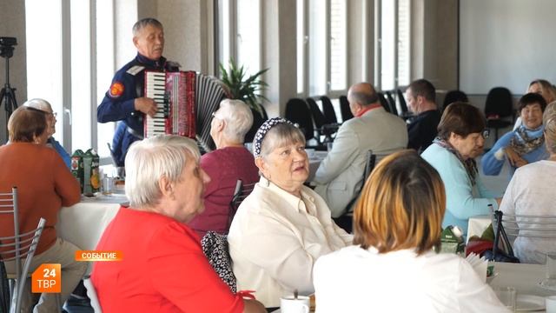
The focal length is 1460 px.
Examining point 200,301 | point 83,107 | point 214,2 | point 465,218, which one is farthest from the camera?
point 214,2

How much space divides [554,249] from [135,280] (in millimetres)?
2786

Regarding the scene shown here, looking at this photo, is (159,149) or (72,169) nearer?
(159,149)

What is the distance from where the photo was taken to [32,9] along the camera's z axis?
10.4 m

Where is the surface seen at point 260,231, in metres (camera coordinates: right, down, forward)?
(-0.06, 0.26, 5.04)

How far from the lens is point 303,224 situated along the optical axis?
17.6 ft

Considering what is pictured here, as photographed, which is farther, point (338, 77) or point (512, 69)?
point (512, 69)

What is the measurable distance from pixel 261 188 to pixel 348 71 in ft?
53.1

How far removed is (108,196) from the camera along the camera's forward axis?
8.48 meters

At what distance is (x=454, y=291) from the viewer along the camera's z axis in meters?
3.32

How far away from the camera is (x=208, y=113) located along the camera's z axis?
9.80m

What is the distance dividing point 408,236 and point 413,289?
0.43 feet

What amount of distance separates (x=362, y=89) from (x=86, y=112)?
2.52m

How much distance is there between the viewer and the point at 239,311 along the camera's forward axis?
3995 millimetres

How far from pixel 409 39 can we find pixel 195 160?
72.8ft

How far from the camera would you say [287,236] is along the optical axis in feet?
16.7

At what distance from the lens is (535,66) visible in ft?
83.6

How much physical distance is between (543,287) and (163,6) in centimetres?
895

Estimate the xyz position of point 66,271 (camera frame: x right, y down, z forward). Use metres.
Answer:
(-1.13, 0.61, 7.80)

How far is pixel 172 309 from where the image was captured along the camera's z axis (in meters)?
3.91

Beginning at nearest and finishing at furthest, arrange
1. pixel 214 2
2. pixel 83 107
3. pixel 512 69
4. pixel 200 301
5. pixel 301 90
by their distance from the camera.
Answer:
1. pixel 200 301
2. pixel 83 107
3. pixel 214 2
4. pixel 301 90
5. pixel 512 69

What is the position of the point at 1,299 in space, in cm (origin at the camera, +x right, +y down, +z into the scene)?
(-120, 62, 636)

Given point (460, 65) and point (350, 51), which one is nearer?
point (350, 51)
